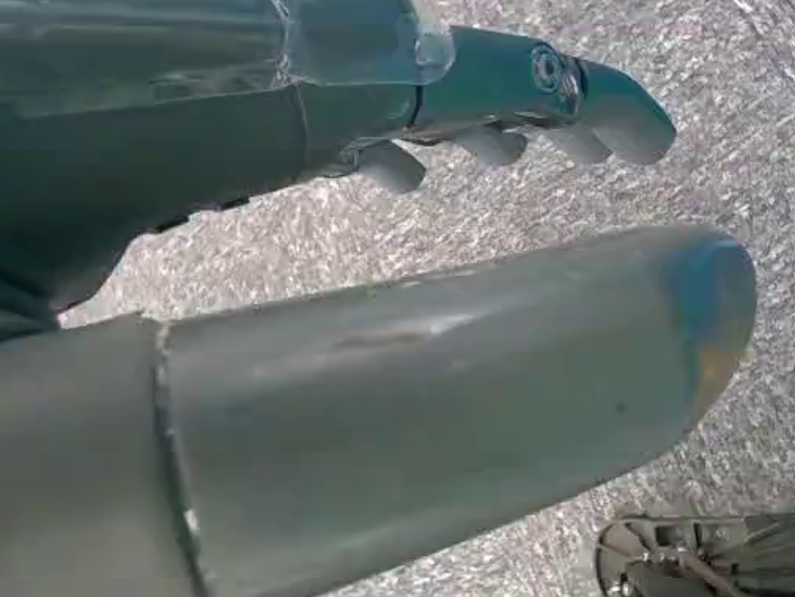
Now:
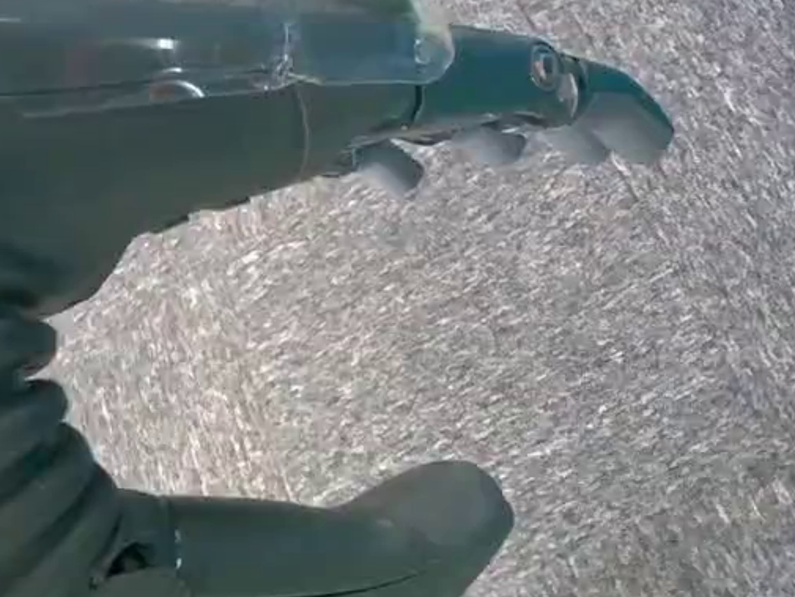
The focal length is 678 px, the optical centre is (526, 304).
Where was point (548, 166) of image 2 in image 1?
[661, 15]
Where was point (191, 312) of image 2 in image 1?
[328, 210]
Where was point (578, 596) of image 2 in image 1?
[707, 459]
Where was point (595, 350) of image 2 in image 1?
[719, 206]
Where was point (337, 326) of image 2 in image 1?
[459, 208]
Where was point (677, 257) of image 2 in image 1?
out of view
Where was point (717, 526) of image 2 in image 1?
out of view
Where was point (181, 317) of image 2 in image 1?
[320, 215]
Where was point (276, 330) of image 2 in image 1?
[403, 218]
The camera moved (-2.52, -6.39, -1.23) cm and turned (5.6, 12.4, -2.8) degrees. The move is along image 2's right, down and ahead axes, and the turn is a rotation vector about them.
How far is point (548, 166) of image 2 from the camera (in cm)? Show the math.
Same point in image 1: (661, 15)
Lens distortion: small
Corrected for the turn = (661, 15) rotated by (-5.6, -12.4, 2.8) degrees = (522, 99)
Shift in y = 99 − 166 = -67 px
Pixels from centre = 99 − 304 = -205 px
Depth = (focal length × move down − pixels from centre × move ahead) ÷ shift = (678 × (-6.39) − (-205) × (-1.23)) ÷ (-67) = (-4332.42 − 252.15) ÷ (-67) = -4584.57 ÷ (-67) = 68.4 cm
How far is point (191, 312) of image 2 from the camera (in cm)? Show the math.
Same point in image 1: (328, 210)
Lens distortion: small
Corrected for the turn = (328, 210) rotated by (-5.6, -12.4, 2.8) degrees = (162, 257)
Shift in y = 257 − 312 = -55 px
Pixels from centre = 257 − 304 = -47 px
Depth = (focal length × move down − pixels from centre × move ahead) ÷ shift = (678 × (-6.39) − (-47) × (-1.23)) ÷ (-55) = (-4332.42 − 57.81) ÷ (-55) = -4390.23 ÷ (-55) = 79.8 cm
